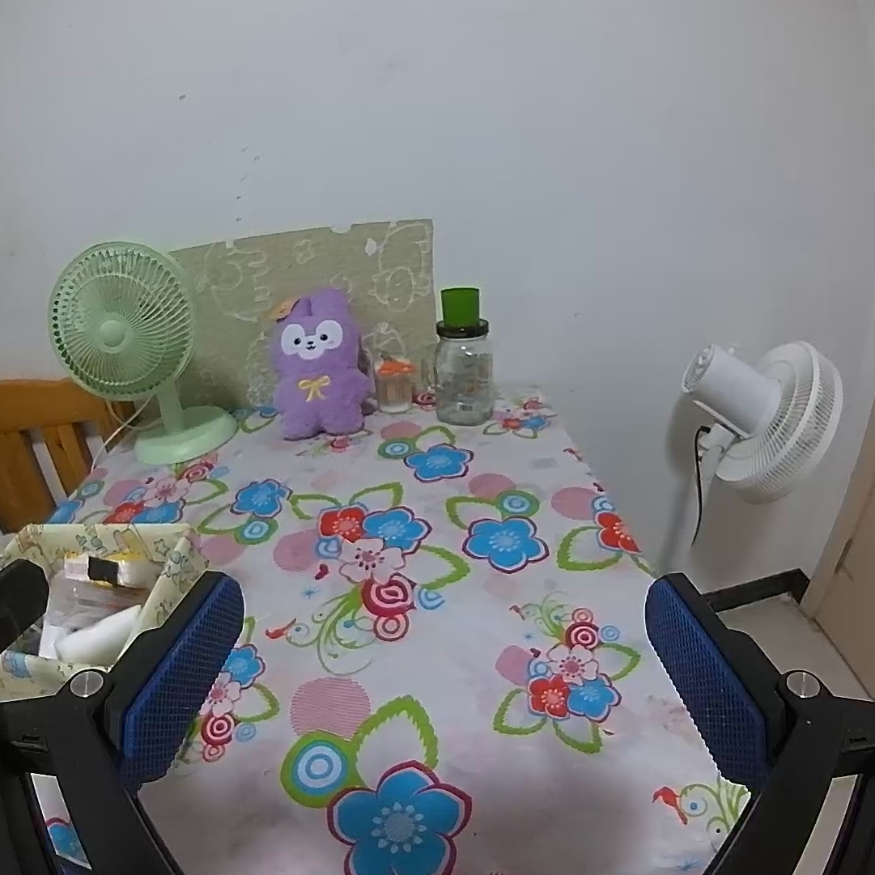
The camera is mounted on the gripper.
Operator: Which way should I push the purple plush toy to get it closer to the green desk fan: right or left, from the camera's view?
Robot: left
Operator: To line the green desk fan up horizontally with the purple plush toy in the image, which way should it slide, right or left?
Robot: right
